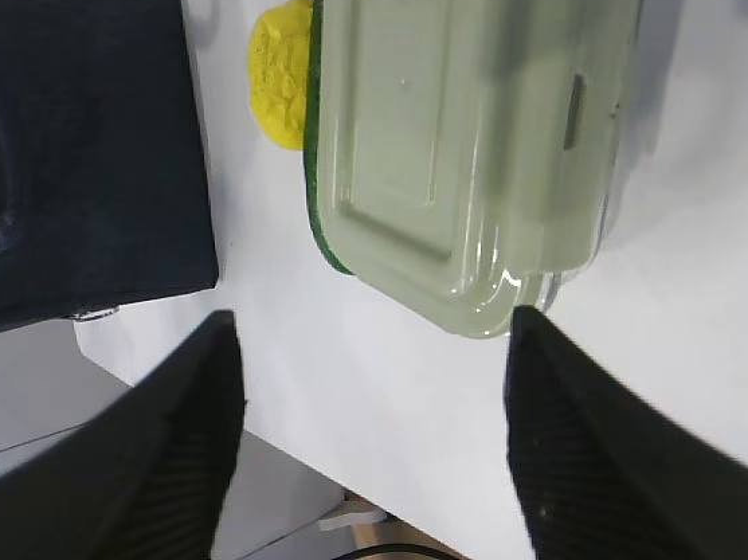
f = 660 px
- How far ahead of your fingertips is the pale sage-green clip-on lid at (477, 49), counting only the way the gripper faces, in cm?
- 7.0 centimeters.
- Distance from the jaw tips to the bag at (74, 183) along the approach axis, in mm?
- 273 millimeters.
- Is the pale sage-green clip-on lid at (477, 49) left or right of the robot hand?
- Right.
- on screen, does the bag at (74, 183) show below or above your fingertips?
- Above.
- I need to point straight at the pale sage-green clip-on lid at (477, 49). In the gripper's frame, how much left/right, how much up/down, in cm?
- 2.9 centimeters right and 4.2 centimeters up.
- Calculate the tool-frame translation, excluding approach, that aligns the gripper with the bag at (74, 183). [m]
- 0.170 meters left and 0.074 meters down.
